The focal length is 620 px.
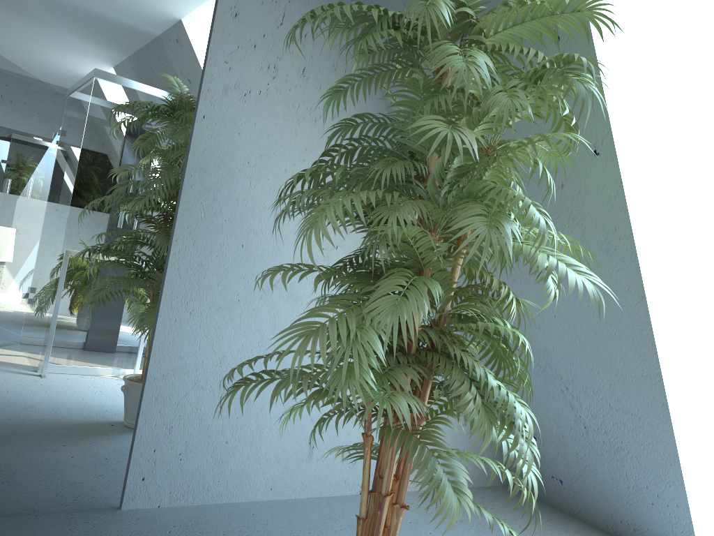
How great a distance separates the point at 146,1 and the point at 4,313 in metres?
1.22

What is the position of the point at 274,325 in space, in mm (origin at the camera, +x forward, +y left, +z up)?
(2658, 355, -247)

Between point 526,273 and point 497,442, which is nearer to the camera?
point 497,442

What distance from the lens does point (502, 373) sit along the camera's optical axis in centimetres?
317

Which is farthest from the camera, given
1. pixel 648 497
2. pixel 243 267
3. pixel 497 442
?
pixel 648 497

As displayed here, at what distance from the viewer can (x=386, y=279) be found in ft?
4.86

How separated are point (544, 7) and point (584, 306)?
51.4 inches

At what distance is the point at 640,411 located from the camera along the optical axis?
254cm

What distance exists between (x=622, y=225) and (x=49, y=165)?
2.00 m

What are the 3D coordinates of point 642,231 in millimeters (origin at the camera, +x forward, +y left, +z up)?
(2194, -1013, 130)

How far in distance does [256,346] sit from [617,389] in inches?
60.0

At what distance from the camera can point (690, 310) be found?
2.43 metres

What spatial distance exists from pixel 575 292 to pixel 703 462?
935 millimetres

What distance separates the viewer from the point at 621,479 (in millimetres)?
2833

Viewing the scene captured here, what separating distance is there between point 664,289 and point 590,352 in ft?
1.42

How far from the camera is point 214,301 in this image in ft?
8.19

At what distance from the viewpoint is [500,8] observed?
5.41 feet

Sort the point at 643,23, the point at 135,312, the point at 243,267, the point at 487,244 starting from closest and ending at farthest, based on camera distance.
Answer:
the point at 487,244 < the point at 643,23 < the point at 135,312 < the point at 243,267

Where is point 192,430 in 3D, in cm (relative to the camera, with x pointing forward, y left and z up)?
(249, 66, -65)

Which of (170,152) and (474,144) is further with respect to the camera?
(170,152)

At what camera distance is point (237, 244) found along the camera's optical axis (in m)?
2.53

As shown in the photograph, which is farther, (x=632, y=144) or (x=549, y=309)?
(x=549, y=309)

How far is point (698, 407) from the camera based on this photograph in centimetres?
254
